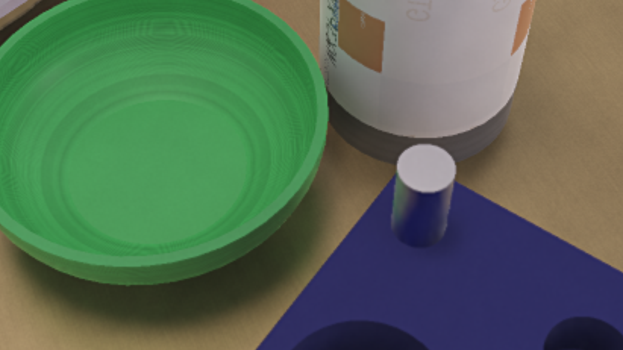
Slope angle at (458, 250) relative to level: 0 deg
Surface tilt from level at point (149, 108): 1 deg
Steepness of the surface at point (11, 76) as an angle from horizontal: 78 deg
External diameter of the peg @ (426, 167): 13 mm
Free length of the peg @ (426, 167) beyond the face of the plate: 22 mm
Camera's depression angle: 55 deg
